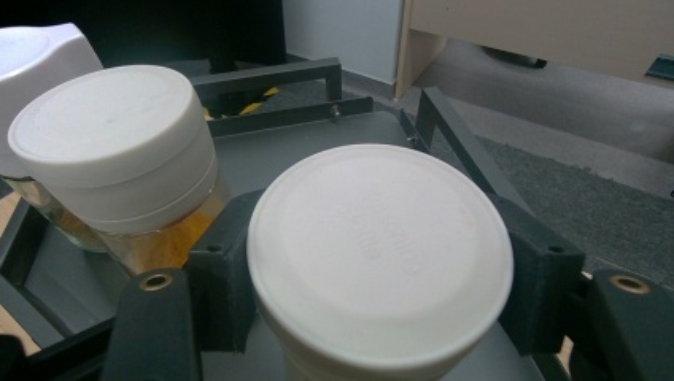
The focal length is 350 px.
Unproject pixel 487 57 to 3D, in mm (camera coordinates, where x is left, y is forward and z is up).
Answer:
(-896, 2047, 791)

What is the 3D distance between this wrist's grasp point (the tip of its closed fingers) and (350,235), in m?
0.03

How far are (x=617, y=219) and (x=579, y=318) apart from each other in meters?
1.49

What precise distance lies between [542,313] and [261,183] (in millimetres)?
259

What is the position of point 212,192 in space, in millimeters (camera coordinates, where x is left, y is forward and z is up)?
(47, 130, -1)

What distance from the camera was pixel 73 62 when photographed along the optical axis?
0.494 ft

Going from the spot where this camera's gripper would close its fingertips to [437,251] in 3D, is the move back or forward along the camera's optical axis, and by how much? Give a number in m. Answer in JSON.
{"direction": "back", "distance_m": 0.034}

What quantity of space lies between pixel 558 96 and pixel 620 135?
13.86 inches

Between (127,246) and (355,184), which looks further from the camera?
(127,246)

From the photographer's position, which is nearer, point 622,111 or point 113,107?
point 113,107

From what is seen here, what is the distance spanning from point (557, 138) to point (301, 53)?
54.99 inches

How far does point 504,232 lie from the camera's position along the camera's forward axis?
0.267 ft

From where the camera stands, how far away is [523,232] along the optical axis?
8.3cm

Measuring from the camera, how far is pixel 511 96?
1.78 m

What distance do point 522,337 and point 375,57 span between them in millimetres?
1795

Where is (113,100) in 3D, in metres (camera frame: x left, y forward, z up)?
(0.071, 0.109, 0.029)

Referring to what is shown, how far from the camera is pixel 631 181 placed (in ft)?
4.48

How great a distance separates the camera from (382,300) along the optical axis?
70 mm

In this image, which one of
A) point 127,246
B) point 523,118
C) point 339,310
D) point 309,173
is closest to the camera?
point 339,310

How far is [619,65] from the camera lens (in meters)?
1.19

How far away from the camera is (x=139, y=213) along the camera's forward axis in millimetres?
111

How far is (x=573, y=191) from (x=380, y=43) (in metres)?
1.05

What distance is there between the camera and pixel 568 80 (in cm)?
186.7

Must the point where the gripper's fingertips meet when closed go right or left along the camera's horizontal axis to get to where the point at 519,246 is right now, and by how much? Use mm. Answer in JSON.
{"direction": "right", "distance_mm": 34}

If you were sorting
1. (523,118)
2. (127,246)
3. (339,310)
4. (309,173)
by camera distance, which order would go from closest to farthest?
(339,310), (309,173), (127,246), (523,118)

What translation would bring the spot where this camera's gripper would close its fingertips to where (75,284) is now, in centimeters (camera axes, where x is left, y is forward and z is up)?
(18.7, 12.2, -5.8)

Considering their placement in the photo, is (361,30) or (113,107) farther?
(361,30)
